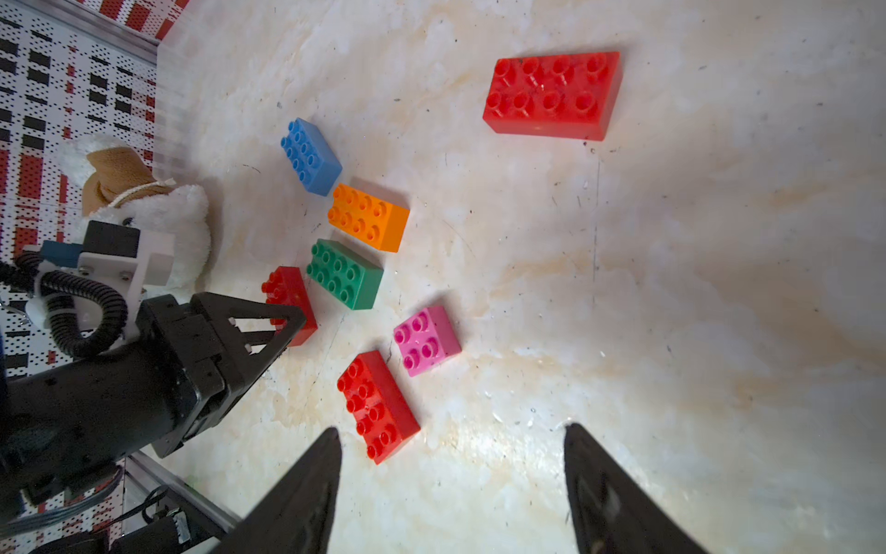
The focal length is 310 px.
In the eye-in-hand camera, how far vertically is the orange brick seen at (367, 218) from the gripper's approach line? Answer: Seen from the wrist camera, the orange brick seen at (367, 218) sits off the gripper axis vertically, at 1.9 cm up.
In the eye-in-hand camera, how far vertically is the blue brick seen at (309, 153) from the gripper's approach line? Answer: Seen from the wrist camera, the blue brick seen at (309, 153) sits off the gripper axis vertically, at 5.4 cm up.
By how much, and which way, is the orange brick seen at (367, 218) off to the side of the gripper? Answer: The TCP must translate sideways to align with the orange brick seen at (367, 218), by 6.0 cm left.
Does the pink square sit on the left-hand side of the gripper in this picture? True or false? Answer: true
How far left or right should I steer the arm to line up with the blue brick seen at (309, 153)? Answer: To be in line with the blue brick seen at (309, 153), the fingertips should slide 12.3 cm left.
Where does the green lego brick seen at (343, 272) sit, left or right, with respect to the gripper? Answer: Aligning the TCP with the green lego brick seen at (343, 272) requires a shift to the left.
